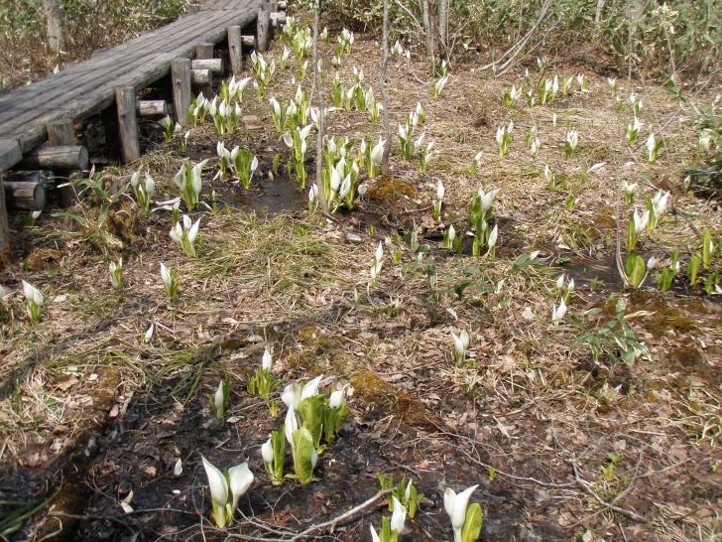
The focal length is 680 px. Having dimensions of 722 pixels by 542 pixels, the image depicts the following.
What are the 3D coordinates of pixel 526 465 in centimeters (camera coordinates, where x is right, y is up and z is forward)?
(57, -67, 239)

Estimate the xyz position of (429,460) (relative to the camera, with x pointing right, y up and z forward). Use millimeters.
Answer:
(239, -656, 2381)

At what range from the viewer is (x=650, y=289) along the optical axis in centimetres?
340

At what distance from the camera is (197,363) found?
2.79 meters

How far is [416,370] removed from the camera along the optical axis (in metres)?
2.83

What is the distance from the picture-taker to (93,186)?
3533mm

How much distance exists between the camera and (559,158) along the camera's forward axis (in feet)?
16.8

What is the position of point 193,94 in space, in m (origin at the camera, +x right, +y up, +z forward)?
(-1.56, 1.65, 6.37)

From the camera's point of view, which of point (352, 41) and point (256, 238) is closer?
point (256, 238)

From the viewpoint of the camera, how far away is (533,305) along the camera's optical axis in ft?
10.6

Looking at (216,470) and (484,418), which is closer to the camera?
(216,470)

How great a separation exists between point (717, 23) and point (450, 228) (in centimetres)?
515

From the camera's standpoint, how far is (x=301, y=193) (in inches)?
175

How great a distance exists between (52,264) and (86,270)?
17cm

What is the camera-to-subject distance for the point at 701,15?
7.31 meters

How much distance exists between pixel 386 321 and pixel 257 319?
1.92 feet

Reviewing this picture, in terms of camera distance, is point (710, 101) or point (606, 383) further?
point (710, 101)

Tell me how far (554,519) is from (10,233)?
292cm

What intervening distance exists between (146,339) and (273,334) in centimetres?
53

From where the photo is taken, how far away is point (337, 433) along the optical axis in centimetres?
248

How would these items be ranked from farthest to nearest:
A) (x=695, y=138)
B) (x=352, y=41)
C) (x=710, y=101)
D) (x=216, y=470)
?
1. (x=352, y=41)
2. (x=710, y=101)
3. (x=695, y=138)
4. (x=216, y=470)

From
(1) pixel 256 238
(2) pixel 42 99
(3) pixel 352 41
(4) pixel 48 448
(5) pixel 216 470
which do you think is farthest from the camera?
(3) pixel 352 41

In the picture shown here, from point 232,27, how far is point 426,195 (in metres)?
3.80
